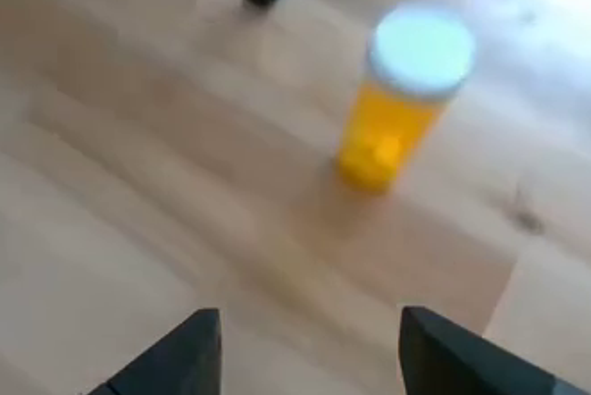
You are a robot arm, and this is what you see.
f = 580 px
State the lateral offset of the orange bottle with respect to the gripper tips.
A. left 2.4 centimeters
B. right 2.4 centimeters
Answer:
B
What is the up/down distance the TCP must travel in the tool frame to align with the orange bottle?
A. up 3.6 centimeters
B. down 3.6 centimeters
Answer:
A
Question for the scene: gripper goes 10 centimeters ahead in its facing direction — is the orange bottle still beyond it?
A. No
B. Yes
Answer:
A
